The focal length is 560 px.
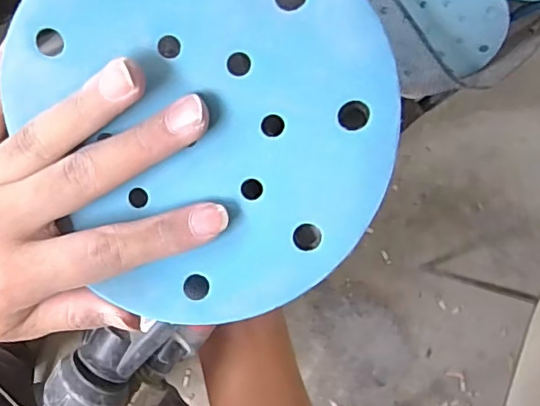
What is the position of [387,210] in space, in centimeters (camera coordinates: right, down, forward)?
(27.4, 2.4, 149.3)

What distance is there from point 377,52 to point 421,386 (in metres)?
1.46

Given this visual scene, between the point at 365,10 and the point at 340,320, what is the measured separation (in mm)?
1327

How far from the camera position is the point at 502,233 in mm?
1762

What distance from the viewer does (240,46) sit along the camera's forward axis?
0.660ft

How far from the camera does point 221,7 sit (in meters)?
0.20

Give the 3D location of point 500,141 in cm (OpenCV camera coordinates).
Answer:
(56.3, -14.9, 162.6)

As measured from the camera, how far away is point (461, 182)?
1.58 meters

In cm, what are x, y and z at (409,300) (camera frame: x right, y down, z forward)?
(33.9, 25.3, 153.3)

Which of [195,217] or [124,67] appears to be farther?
[195,217]

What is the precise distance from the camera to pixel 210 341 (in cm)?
35.3

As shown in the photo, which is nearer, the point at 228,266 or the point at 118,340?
the point at 228,266

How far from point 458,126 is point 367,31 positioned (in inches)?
56.44

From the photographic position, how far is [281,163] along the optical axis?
8.52 inches

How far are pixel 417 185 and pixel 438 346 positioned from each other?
41.3 cm

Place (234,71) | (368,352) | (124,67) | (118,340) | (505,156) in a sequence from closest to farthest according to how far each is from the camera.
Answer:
(124,67), (234,71), (118,340), (368,352), (505,156)

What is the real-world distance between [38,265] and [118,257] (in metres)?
0.03

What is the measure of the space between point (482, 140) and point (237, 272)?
1.48 metres

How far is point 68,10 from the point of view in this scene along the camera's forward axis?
0.19 metres

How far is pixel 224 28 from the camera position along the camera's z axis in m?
0.20

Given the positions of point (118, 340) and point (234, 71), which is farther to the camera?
point (118, 340)

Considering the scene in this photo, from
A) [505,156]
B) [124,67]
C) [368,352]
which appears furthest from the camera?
[505,156]

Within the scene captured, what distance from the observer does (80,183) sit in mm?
203
